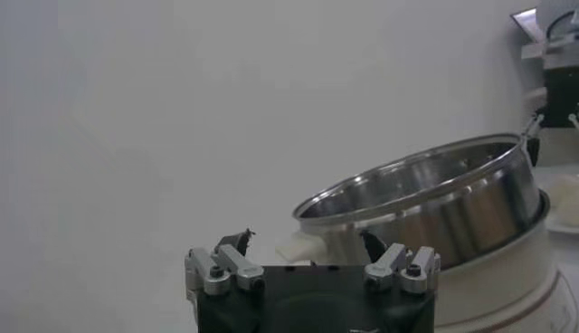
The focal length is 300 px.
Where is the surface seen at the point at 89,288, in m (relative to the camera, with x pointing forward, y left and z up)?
(0.651, 0.447, -0.266)

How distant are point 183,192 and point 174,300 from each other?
252mm

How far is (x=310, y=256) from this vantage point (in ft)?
1.061

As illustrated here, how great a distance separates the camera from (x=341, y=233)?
30.5 centimetres

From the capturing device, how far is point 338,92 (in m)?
0.769

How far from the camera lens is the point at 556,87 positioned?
54.1cm

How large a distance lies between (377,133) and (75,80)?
2.374 ft

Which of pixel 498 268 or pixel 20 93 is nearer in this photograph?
pixel 498 268

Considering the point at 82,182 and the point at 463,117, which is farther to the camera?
the point at 463,117

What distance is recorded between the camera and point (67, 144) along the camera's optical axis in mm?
643

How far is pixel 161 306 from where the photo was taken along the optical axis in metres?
0.680

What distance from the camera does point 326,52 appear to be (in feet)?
2.509

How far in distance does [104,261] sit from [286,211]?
0.424 meters

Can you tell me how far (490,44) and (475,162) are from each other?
720mm

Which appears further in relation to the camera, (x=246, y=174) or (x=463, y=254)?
(x=246, y=174)

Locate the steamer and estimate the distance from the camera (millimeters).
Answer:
(434, 204), 269 millimeters

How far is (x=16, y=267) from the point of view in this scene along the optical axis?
622 mm

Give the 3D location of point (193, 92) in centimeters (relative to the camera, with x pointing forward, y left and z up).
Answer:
(69.3, 22.9, 17.5)
